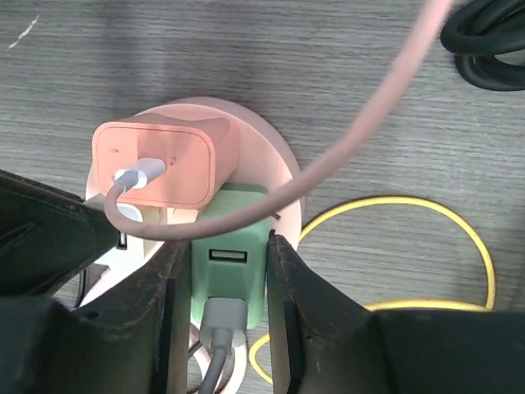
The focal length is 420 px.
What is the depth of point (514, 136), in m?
0.180
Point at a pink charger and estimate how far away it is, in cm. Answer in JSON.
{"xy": [187, 172], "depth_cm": 13.4}
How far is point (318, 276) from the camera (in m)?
0.102
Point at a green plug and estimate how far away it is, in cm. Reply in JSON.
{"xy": [230, 248], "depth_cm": 13.4}
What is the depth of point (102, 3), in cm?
19.5
